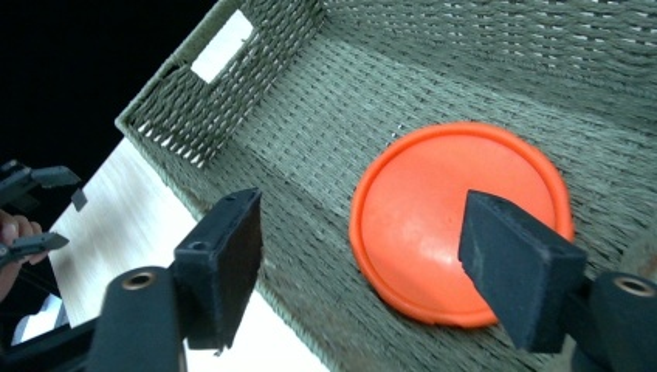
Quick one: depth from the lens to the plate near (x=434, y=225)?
24.5 cm
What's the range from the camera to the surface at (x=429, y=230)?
24.5 cm
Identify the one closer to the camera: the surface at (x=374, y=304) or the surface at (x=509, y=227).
The surface at (x=509, y=227)
